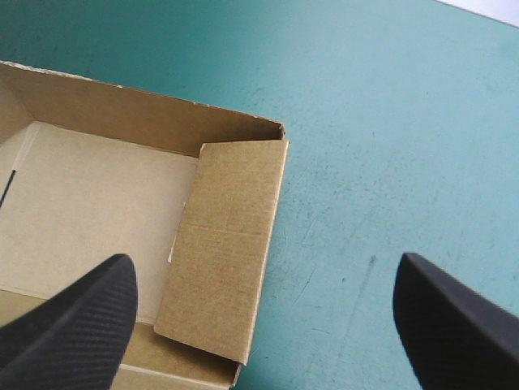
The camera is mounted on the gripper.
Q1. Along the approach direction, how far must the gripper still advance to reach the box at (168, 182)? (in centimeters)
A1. around 29.5 centimeters

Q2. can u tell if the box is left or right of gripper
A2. left

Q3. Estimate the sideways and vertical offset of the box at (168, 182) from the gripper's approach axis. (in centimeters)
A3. left 9.9 centimeters, down 8.4 centimeters

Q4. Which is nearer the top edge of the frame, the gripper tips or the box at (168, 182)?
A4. the box at (168, 182)

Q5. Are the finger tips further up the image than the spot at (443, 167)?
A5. no

